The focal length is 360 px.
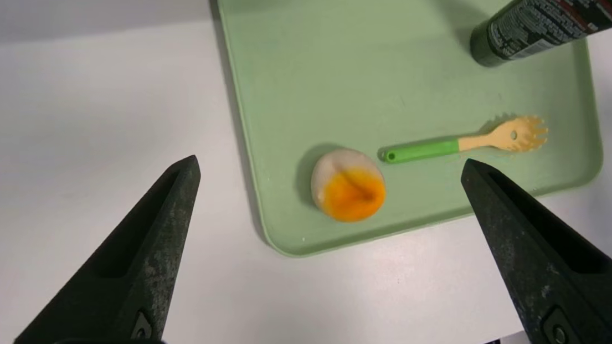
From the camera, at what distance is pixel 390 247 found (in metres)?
0.352

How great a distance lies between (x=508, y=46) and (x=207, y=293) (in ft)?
1.164

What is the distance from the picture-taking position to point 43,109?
28.8 cm

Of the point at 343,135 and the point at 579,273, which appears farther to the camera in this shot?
the point at 343,135

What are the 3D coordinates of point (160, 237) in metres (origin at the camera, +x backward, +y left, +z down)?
(-0.086, 0.036, 0.016)

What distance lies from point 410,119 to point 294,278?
191 millimetres

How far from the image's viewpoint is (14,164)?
28.3 cm

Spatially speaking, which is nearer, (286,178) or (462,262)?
(286,178)

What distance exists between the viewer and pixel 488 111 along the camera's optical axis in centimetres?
37.6

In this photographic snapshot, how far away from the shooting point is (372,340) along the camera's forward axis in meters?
0.345

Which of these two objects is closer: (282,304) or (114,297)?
(114,297)

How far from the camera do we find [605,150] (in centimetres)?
41.1

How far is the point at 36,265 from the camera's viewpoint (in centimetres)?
28.4

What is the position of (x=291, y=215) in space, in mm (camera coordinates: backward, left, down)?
(-329, 13, 40)

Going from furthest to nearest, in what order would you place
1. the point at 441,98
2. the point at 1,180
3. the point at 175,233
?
the point at 441,98
the point at 1,180
the point at 175,233

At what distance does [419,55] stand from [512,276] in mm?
308

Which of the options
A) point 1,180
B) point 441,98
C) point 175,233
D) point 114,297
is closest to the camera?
point 114,297

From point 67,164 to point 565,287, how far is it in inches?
13.12

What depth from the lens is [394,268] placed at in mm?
352

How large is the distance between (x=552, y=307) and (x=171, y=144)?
0.959 feet

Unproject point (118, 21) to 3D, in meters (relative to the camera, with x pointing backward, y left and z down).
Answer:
(-0.302, 0.160, -0.128)

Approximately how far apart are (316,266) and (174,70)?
0.717 ft

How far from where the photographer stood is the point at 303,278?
33.2 cm
